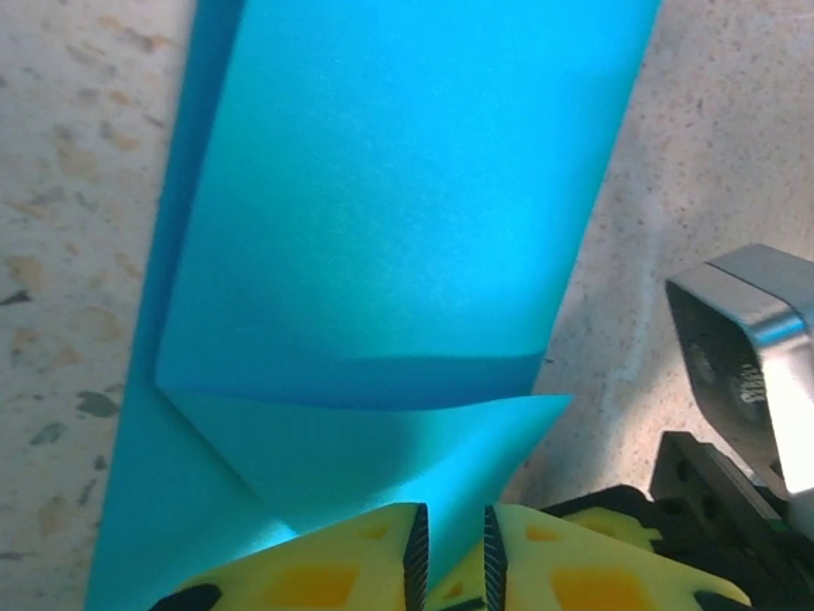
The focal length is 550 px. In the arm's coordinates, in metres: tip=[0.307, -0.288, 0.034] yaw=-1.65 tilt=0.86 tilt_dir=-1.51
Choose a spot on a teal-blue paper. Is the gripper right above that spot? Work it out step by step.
Teal-blue paper: at (367, 250)
Where the gripper would land: (373, 477)
Offset right in the picture ~ 0.002 m
Offset up in the picture ~ 0.044 m
Picture right, in the arm's axes = (cos(yaw), sin(yaw)) = (cos(-1.65), sin(-1.65)) = (-0.079, -0.997)
Picture up, in the arm's axes = (-sin(yaw), cos(yaw)) = (0.997, -0.079)
Move = offset right * picture right + offset up * picture up = 0.002 * (-0.079, -0.997) + 0.044 * (0.997, -0.079) = (0.044, -0.005) m
New position = tip + move = (0.307, -0.288) + (0.044, -0.005) = (0.351, -0.293) m
Distance to move = sqrt(0.044**2 + (-0.005)**2) = 0.044 m
Lined up (within 0.02 m)? 0.044 >= 0.02, so no
